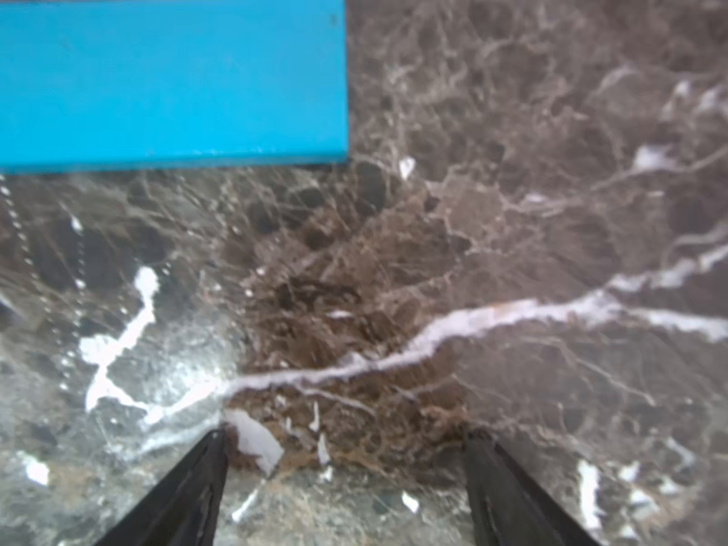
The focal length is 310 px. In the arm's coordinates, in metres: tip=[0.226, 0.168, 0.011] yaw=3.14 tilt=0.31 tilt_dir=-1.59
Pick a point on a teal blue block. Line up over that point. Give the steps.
Teal blue block: at (71, 86)
Where the gripper would land: (347, 442)
Offset right in the picture: about -0.059 m
Offset up in the picture: about 0.091 m
Picture right, in the arm's axes = (cos(yaw), sin(yaw)) = (cos(3.14), sin(3.14)) = (-1.000, 0.002)
Picture up, in the arm's axes = (-sin(yaw), cos(yaw)) = (-0.002, -1.000)
Move = offset right * picture right + offset up * picture up = -0.059 * (-1.000, 0.002) + 0.091 * (-0.002, -1.000) = (0.059, -0.091) m
Goal = tip + move = (0.226, 0.168) + (0.059, -0.091) = (0.285, 0.077) m
Distance to move = sqrt(0.059^2 + (-0.091)^2) = 0.108 m
Lined up before moving (within 0.02 m)? 0.108 >= 0.02, so no
